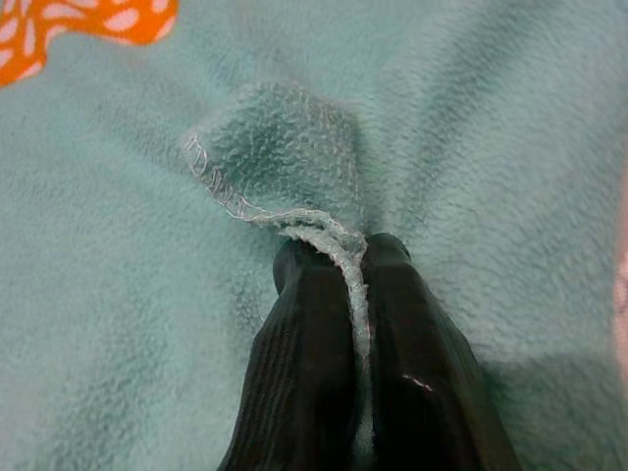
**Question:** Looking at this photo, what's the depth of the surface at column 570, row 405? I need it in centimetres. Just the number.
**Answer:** 7.0

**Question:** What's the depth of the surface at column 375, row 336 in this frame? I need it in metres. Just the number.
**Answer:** 0.066

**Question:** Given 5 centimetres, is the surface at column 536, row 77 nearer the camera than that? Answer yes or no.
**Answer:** No.

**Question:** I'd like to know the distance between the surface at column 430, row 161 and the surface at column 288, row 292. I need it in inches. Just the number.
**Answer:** 2.0

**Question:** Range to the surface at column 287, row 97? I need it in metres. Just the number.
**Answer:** 0.084

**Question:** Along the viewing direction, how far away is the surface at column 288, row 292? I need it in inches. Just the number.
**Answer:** 2.8

